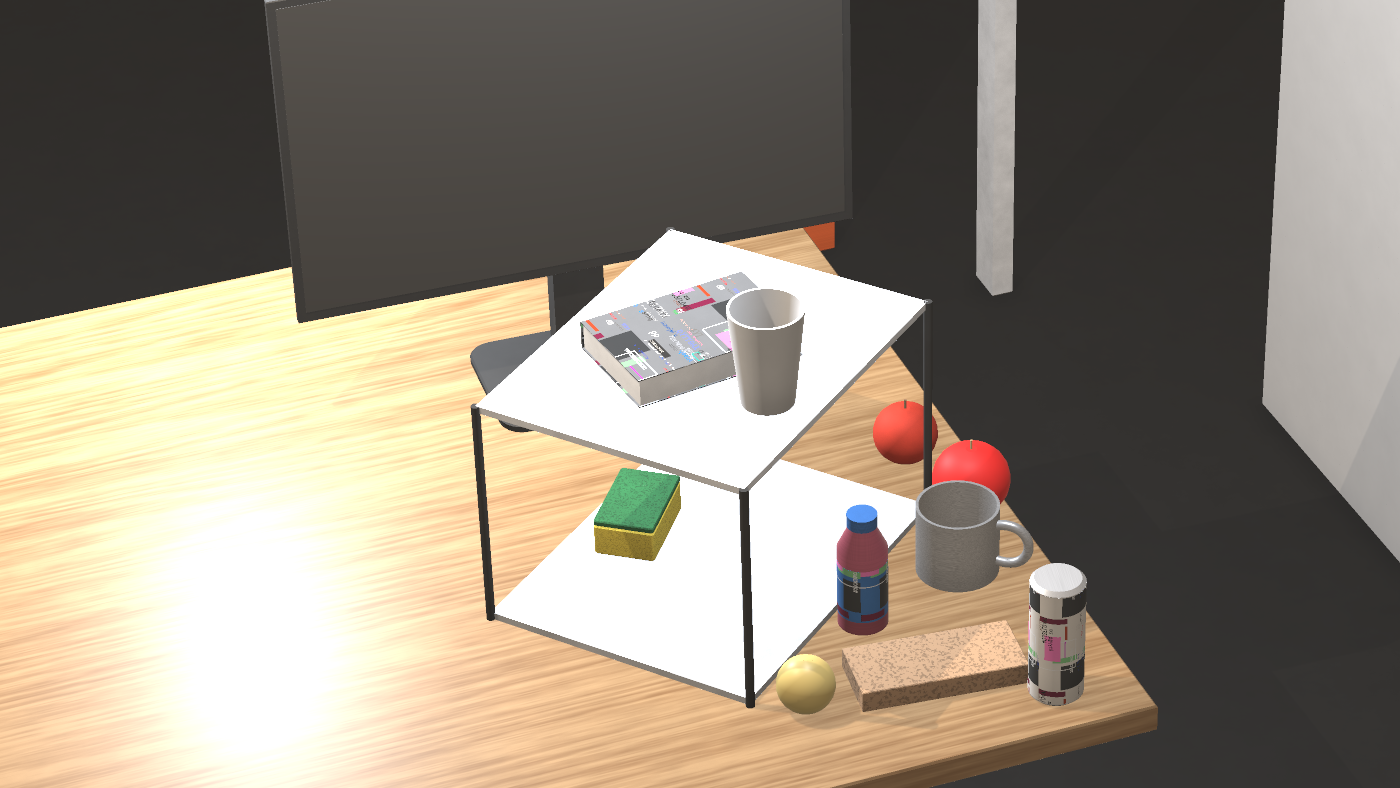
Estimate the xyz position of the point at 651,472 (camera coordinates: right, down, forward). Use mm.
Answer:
(-49, 79, 4062)

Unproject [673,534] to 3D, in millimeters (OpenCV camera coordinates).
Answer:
(-27, 141, 4042)

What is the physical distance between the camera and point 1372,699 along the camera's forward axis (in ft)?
16.854

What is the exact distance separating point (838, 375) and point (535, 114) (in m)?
0.485

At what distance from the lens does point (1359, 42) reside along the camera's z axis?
5.153m

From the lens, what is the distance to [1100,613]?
530.6 cm

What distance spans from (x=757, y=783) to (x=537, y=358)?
1.542 feet

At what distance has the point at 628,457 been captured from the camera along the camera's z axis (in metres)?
3.737

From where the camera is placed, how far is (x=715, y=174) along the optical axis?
4.210 m

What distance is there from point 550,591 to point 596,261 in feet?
1.383

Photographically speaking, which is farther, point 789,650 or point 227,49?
point 227,49

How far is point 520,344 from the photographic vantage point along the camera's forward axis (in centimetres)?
433.7

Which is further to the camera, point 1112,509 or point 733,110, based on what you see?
point 1112,509

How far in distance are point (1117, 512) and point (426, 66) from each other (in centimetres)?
175.1

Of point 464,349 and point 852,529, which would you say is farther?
point 464,349

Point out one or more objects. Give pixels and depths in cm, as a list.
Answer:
- sponge (637, 514): 400.2 cm
- bottle (862, 573): 386.4 cm

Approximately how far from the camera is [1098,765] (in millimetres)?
5044

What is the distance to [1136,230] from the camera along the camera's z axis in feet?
20.013
